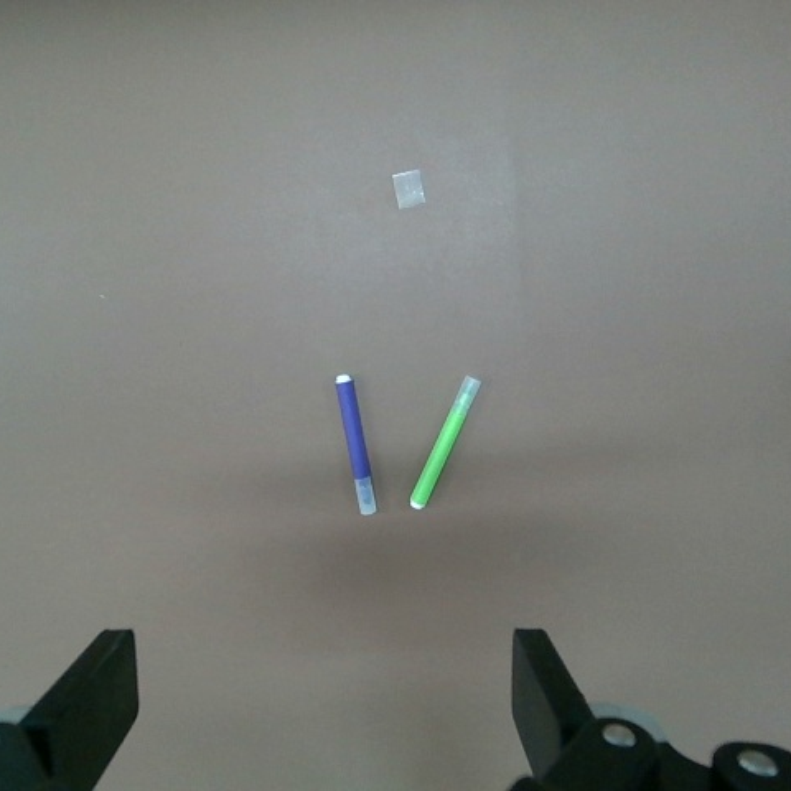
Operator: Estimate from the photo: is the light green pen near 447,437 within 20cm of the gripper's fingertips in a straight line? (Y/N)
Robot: N
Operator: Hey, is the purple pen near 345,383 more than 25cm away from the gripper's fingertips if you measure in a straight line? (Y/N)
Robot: Y
